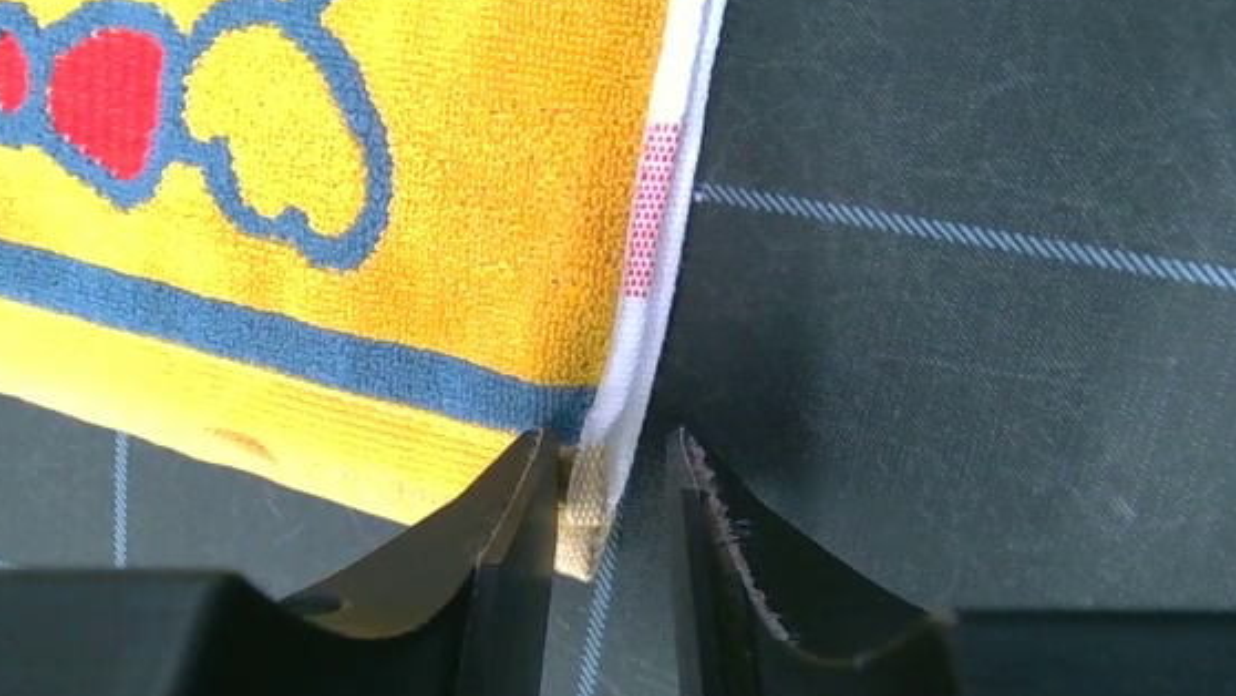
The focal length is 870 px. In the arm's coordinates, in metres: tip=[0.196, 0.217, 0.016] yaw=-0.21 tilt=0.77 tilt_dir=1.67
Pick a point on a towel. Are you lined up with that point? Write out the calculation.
Towel: at (309, 123)
Going straight down, the gripper lands at: (609, 460)
Offset right in the picture: about -0.054 m
Offset up in the picture: about 0.057 m
Picture right, in the arm's axes = (cos(yaw), sin(yaw)) = (cos(-0.21), sin(-0.21)) = (0.978, -0.208)
Picture up, in the arm's axes = (-sin(yaw), cos(yaw)) = (0.208, 0.978)
Move = offset right * picture right + offset up * picture up = -0.054 * (0.978, -0.208) + 0.057 * (0.208, 0.978) = (-0.041, 0.067) m
Goal = tip + move = (0.196, 0.217) + (-0.041, 0.067) = (0.155, 0.284) m
Length of the move = sqrt((-0.041)^2 + 0.067^2) = 0.079 m
Lined up (within 0.02 m)? 0.079 >= 0.02, so no
